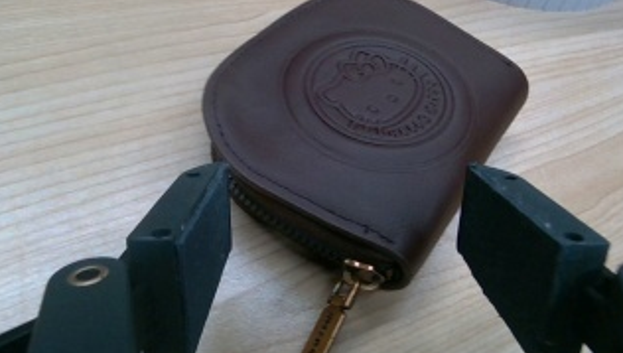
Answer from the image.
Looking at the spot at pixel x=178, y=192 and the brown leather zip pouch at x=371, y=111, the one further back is the brown leather zip pouch at x=371, y=111.
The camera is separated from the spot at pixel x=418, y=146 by 13 cm.
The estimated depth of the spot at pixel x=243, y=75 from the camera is 14 cm.
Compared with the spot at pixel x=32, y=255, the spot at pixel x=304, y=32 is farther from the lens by 3 cm.
